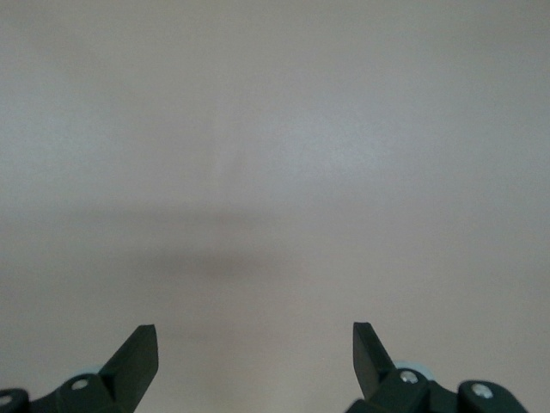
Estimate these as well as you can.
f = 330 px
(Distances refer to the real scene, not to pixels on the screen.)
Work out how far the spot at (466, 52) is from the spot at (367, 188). About 11.0 inches, straight-line.
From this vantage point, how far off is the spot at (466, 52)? Somewhere near 21.8 inches.
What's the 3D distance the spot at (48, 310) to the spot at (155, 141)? My estimate is 14.8 inches.
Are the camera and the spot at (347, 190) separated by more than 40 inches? No
